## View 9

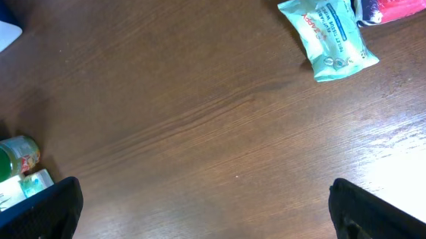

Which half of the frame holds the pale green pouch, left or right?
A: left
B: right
B

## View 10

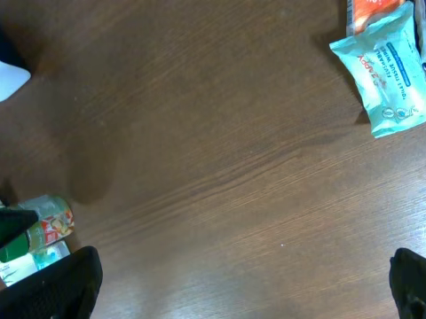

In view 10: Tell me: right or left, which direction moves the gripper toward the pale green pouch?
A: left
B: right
B

